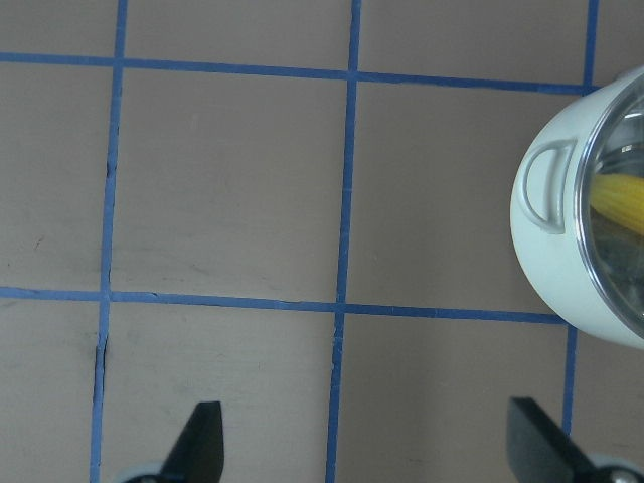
What depth does the camera see the spot at pixel <33, 352> at (cm)?
Answer:
Roughly 47.3 centimeters.
What depth does the camera see the spot at pixel <121, 240> at (cm)?
Answer:
Roughly 47.4 centimeters.
What depth does the camera see the spot at pixel <155, 86> at (cm)?
Answer:
Roughly 47.5 centimeters.
What depth does the camera see the spot at pixel <229, 197> at (cm)?
Answer:
Roughly 47.5 centimeters.
